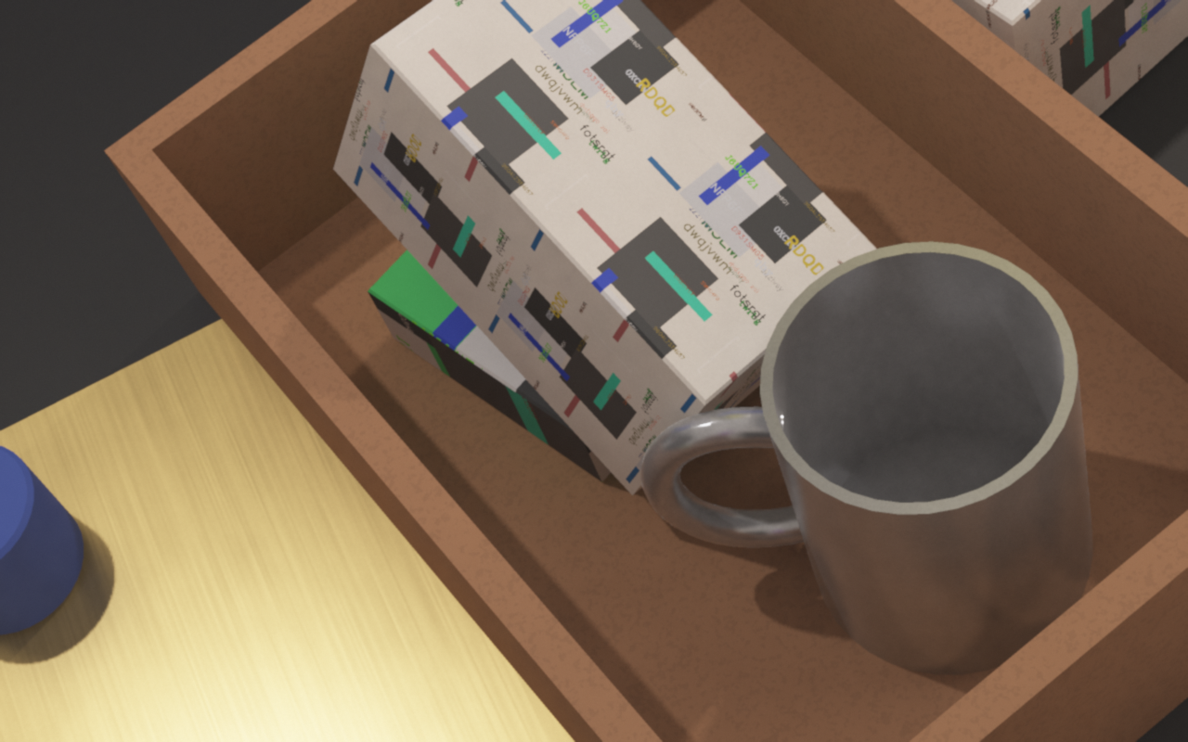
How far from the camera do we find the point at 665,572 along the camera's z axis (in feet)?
2.087

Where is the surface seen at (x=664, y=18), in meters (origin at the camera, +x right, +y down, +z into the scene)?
(0.022, -0.112, 0.737)

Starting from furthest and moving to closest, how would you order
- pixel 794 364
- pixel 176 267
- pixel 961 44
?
pixel 176 267 → pixel 961 44 → pixel 794 364

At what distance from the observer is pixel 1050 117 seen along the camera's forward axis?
23.53 inches

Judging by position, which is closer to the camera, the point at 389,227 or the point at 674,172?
the point at 674,172

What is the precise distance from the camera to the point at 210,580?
2.201 ft

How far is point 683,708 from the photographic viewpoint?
2.016 feet

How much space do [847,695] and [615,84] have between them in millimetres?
170

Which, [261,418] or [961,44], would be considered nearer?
[961,44]

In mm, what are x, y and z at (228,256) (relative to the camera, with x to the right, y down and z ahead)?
(-100, -31, 634)

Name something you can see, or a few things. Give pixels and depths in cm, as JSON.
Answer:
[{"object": "mug", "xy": [913, 424], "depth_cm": 63.2}]

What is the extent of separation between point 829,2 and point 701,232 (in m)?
0.122

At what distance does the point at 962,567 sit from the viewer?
0.550 metres

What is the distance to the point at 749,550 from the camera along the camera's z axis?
2.080 ft

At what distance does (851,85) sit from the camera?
27.53 inches

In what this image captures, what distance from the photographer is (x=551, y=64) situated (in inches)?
23.13

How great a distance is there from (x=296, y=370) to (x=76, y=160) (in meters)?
0.195

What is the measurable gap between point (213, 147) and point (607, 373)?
0.508ft
